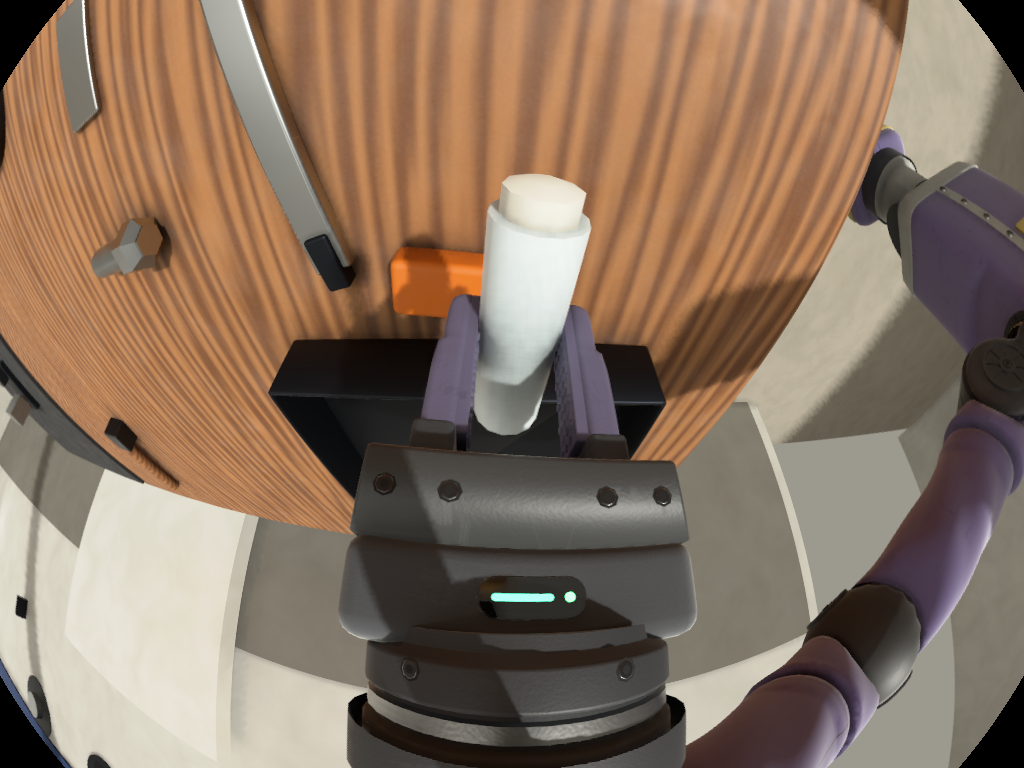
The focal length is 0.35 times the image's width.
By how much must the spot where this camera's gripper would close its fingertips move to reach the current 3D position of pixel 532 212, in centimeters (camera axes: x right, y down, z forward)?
(0.2, -1.5, -5.2)

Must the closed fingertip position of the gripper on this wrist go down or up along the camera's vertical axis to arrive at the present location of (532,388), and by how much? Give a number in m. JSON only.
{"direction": "down", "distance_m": 0.026}

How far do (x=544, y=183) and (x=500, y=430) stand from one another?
97 mm

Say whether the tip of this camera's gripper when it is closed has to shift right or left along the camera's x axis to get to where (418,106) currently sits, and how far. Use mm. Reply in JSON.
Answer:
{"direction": "left", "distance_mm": 60}

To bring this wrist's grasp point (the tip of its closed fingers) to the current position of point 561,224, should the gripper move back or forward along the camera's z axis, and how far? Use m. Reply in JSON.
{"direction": "back", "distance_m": 0.049}

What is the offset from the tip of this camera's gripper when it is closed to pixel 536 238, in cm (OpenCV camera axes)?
(0.3, -0.9, -5.0)

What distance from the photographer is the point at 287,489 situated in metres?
0.66

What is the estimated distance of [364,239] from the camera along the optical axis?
239 mm

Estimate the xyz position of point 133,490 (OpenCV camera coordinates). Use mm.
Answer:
(-2072, 583, 1077)

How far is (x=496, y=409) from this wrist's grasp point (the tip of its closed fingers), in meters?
0.04

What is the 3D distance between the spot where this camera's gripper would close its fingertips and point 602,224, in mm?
152

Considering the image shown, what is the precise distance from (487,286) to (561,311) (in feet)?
0.07

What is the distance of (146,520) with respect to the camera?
1.00 m

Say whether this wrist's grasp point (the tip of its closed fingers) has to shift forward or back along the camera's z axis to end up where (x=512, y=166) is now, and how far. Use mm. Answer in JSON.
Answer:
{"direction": "forward", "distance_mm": 73}

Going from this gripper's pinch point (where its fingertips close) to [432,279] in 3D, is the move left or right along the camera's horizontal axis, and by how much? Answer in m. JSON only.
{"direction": "left", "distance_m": 0.058}

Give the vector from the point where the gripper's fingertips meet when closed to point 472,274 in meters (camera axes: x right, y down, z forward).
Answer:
(-0.030, -0.051, 0.109)

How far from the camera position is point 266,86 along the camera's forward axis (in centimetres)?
12.6

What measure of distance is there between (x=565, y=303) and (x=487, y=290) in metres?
0.02

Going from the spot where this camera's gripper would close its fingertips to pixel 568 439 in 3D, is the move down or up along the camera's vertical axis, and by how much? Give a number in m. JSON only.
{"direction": "down", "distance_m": 0.040}

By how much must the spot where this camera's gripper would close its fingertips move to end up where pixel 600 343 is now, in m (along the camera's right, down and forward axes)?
(0.081, -0.013, 0.197)
